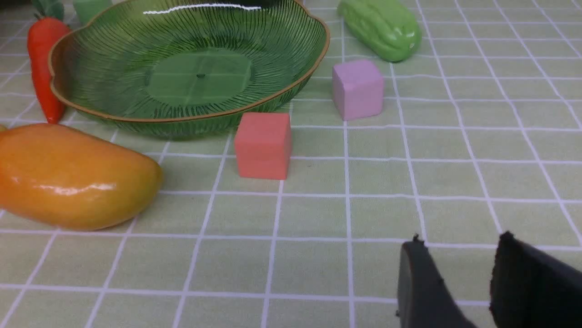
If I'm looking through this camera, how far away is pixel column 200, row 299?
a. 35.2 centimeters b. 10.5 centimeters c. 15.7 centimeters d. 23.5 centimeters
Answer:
d
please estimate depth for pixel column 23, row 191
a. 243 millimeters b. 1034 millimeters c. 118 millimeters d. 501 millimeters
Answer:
a
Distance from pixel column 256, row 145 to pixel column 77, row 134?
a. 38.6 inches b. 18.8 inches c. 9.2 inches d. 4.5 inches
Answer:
d
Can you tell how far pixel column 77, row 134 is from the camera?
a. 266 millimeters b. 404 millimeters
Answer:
a
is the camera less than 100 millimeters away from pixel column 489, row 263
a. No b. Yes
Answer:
a
